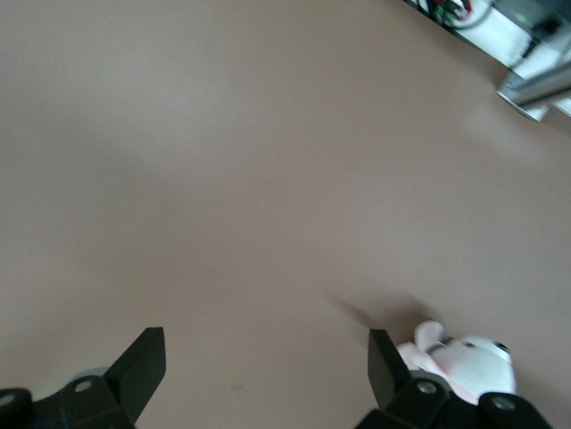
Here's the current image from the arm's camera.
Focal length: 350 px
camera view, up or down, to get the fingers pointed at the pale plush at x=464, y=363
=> down
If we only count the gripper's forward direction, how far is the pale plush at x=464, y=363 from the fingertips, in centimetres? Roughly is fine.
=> 26 centimetres
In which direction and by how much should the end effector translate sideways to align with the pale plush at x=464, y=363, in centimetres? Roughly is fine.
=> 23 centimetres right
